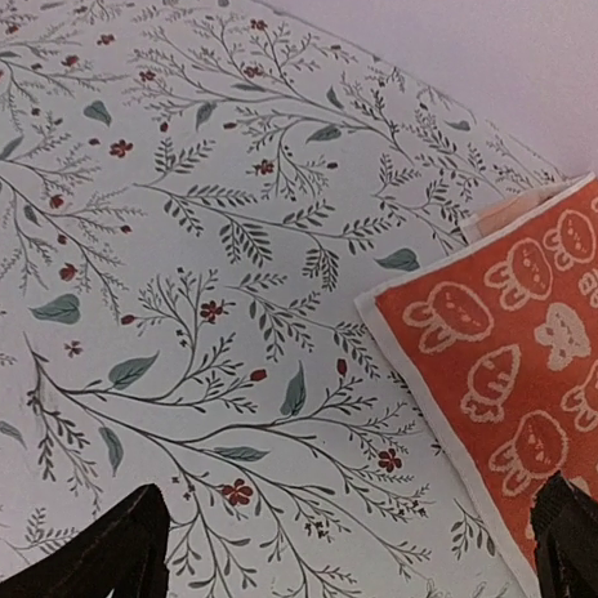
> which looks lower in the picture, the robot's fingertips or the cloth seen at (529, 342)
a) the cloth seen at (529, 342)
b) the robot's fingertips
b
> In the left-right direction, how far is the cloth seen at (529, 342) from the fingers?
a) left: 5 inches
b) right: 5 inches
b
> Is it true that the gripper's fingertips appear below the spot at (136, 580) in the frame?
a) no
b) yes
a
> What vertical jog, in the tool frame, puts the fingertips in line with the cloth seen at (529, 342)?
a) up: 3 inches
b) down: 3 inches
b
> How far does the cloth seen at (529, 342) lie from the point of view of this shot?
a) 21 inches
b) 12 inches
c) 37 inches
b
